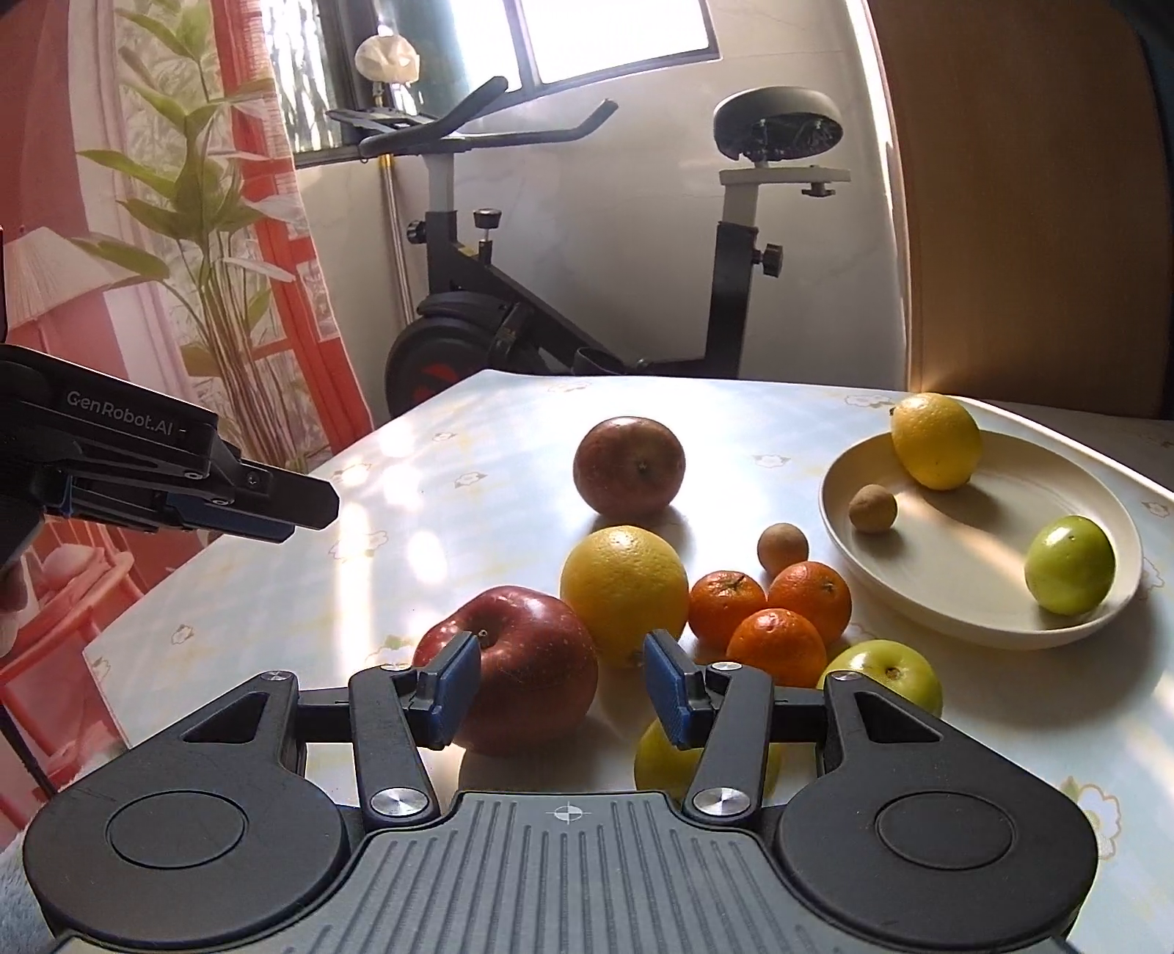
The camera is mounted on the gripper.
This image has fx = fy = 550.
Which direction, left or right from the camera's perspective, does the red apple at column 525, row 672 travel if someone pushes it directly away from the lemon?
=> Left.
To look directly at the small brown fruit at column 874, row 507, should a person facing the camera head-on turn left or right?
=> Left.
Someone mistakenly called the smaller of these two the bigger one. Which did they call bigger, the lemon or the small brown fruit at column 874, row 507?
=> The small brown fruit.
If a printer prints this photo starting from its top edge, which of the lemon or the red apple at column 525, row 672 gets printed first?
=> The lemon.
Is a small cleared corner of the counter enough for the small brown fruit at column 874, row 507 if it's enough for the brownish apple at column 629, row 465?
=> Yes.
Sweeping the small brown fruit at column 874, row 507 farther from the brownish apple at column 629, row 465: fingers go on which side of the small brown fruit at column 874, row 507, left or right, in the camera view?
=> Left.
